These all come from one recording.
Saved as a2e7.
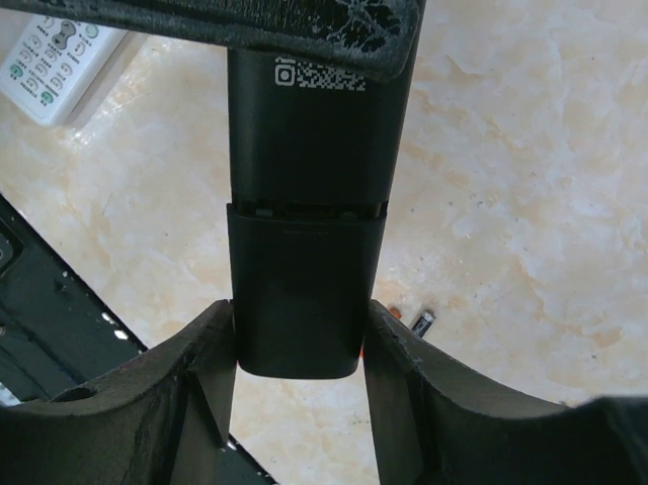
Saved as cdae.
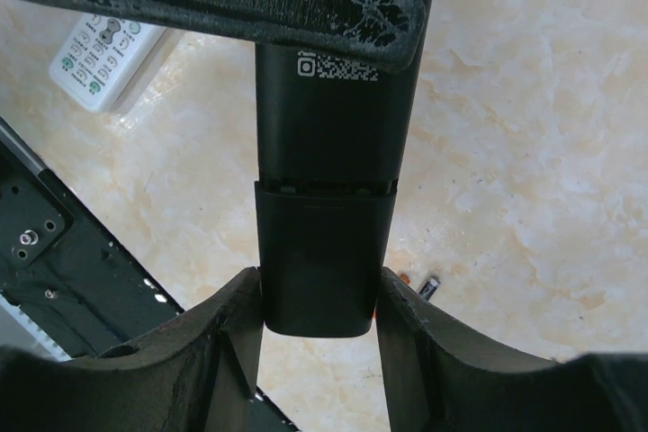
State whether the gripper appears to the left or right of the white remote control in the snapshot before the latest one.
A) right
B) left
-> A) right
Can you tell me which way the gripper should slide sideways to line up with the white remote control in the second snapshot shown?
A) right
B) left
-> B) left
